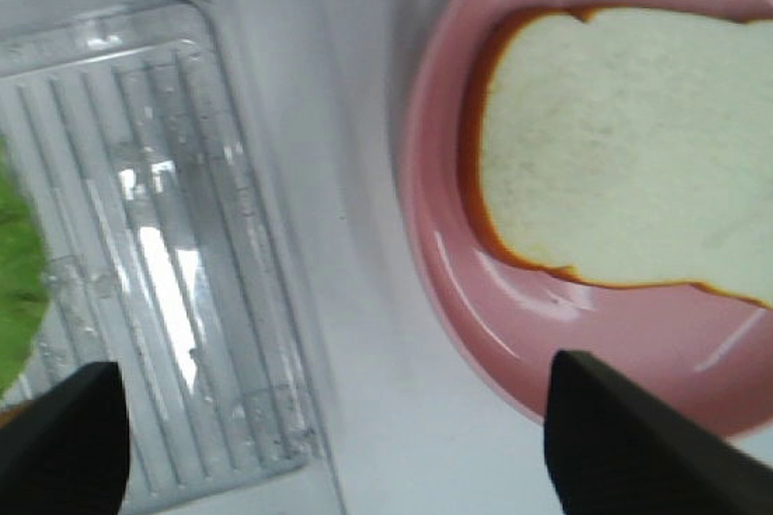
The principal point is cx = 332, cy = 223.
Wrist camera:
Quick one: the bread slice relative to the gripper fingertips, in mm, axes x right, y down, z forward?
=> 105, -56, 131
